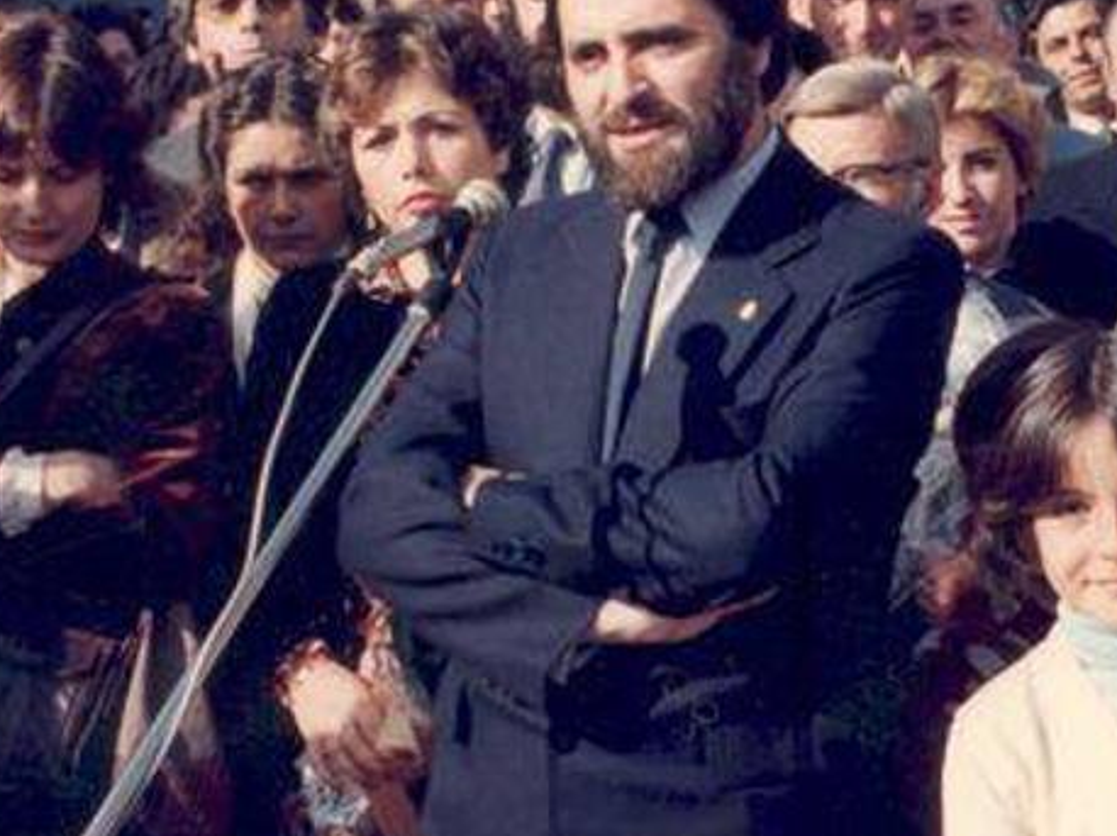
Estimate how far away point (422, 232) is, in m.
3.766
